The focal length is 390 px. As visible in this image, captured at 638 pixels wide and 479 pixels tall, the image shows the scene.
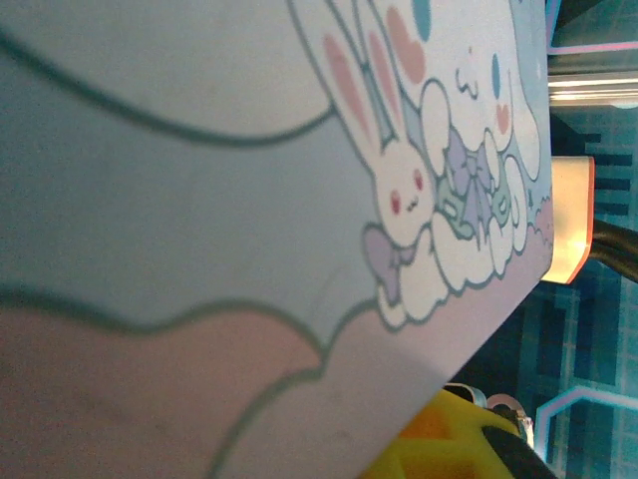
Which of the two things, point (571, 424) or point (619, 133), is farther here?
point (619, 133)

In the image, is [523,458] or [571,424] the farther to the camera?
[571,424]

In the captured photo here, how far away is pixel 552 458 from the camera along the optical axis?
1.841 feet

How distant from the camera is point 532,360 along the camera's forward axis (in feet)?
1.979

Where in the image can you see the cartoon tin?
(199, 200)

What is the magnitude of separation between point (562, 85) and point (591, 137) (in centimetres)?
10.2

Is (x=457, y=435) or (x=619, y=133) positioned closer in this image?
(x=457, y=435)

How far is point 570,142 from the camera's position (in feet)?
2.184

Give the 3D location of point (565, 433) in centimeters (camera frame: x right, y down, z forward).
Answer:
(36.3, 28.6, 56.4)

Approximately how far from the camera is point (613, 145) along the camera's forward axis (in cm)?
63.9

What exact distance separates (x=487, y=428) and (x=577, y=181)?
0.462 m

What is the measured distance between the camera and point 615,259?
466 mm

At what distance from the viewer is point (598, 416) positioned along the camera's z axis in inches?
21.84

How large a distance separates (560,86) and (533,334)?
426 mm

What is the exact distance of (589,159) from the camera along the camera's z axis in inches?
17.45

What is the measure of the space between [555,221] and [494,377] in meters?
0.308

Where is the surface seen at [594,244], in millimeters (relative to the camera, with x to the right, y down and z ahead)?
(342, 7, 477)

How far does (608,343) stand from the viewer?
0.572 metres
